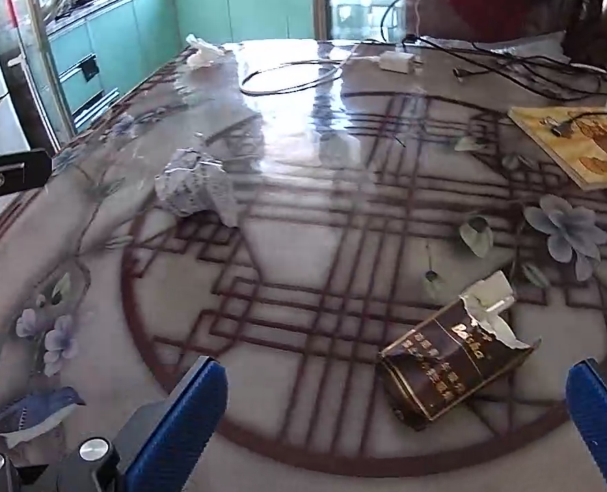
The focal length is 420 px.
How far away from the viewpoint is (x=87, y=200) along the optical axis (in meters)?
0.41

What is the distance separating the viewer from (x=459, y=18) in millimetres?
914

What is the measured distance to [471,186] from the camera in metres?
0.34

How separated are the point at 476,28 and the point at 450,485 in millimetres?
1056

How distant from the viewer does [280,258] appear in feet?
1.00

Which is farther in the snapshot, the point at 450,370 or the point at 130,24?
the point at 130,24

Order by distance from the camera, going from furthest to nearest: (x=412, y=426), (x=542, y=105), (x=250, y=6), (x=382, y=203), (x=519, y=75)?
(x=250, y=6) → (x=519, y=75) → (x=542, y=105) → (x=382, y=203) → (x=412, y=426)

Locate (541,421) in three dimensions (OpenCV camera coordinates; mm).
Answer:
(124, 98, 187)

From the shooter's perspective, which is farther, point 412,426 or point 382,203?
point 382,203

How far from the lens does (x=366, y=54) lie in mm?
595

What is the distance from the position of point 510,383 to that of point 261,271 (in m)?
0.18

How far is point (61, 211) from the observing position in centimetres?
40.1

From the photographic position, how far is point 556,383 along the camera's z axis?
201 millimetres

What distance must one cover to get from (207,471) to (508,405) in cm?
16.9

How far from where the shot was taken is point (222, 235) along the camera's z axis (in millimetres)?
333

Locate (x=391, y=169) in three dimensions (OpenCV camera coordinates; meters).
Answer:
(0.078, -0.069, 0.368)

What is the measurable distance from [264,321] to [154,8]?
2814 mm

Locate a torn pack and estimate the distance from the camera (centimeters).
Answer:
(454, 368), 19.2 centimeters
